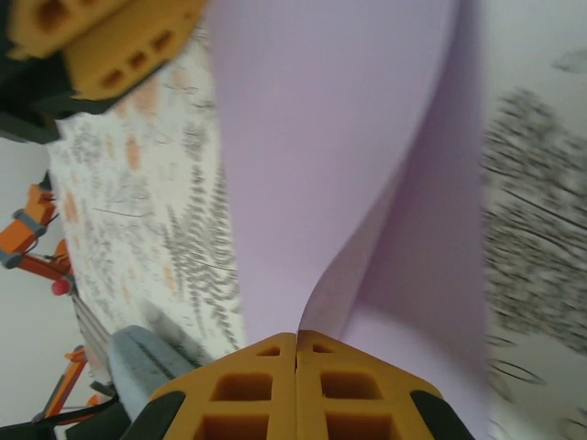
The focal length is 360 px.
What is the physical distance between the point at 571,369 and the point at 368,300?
0.049 m

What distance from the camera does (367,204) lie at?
0.327ft

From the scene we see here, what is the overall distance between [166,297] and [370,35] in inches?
8.16

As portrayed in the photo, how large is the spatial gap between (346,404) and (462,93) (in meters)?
0.065

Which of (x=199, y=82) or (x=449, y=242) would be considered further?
(x=199, y=82)

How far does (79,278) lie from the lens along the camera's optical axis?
0.485 meters

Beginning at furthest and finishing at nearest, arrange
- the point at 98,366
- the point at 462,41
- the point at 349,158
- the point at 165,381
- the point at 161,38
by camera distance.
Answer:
the point at 98,366
the point at 165,381
the point at 161,38
the point at 349,158
the point at 462,41

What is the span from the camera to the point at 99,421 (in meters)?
0.330

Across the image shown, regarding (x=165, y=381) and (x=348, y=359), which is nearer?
(x=348, y=359)

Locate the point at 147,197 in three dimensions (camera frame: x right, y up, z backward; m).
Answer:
(-0.092, 0.014, -0.225)

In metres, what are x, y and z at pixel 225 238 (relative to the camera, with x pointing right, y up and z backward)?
(-0.031, -0.009, -0.163)

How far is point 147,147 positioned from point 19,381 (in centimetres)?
55.9

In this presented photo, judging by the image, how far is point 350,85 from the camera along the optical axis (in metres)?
0.095

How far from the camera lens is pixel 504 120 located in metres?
0.070

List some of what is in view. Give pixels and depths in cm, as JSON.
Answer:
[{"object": "paper", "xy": [312, 137], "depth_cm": 10.9}]

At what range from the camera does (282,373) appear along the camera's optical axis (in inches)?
2.77

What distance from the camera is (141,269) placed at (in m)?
0.267

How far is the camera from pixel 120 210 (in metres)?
0.272
